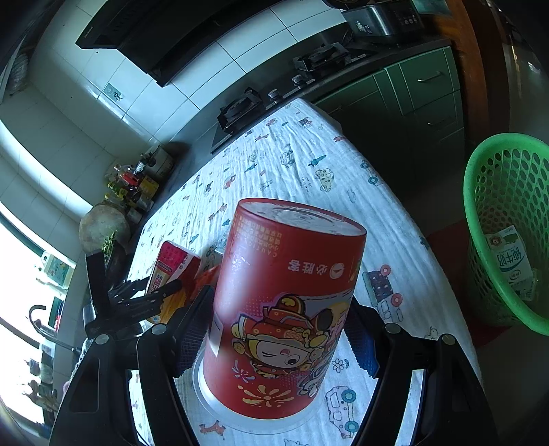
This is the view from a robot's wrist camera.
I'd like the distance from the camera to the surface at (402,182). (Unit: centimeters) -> 87.1
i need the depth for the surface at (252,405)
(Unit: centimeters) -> 7.8
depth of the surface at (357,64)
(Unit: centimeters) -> 49.5
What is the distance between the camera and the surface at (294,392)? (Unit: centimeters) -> 7.9
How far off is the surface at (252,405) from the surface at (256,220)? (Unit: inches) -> 3.5
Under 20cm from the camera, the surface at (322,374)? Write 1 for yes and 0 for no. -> 1
